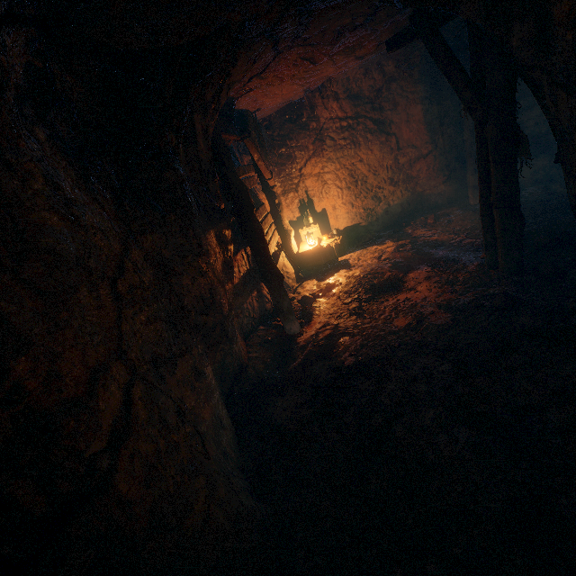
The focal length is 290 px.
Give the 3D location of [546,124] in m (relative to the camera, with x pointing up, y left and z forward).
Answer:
(4.57, -7.24, 8.06)

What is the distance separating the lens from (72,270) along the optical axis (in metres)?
2.14

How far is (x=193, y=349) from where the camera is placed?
3939 mm

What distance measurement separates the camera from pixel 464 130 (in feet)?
26.9

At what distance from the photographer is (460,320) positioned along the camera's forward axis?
4418 millimetres

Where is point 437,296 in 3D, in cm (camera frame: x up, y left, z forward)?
(-16, -283, 543)

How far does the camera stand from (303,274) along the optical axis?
8.09 m

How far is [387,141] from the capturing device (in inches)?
344

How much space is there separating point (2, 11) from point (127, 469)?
2.92 metres

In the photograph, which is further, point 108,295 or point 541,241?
point 541,241

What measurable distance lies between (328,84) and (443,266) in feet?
18.6

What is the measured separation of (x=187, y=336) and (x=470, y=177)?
9.21m

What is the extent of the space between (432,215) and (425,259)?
302 centimetres

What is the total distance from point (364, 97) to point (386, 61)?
3.29 ft

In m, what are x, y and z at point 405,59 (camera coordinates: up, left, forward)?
(5.67, -2.92, 7.15)

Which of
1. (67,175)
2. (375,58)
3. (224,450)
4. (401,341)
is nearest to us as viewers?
(67,175)

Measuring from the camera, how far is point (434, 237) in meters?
7.86

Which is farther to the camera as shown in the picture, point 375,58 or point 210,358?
point 375,58

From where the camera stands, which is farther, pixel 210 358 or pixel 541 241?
pixel 541 241

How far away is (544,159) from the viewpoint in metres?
8.39

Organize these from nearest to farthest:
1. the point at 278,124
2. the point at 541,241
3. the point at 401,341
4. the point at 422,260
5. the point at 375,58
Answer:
the point at 401,341, the point at 541,241, the point at 422,260, the point at 375,58, the point at 278,124

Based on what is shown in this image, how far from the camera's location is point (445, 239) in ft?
24.6

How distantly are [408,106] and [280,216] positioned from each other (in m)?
4.82
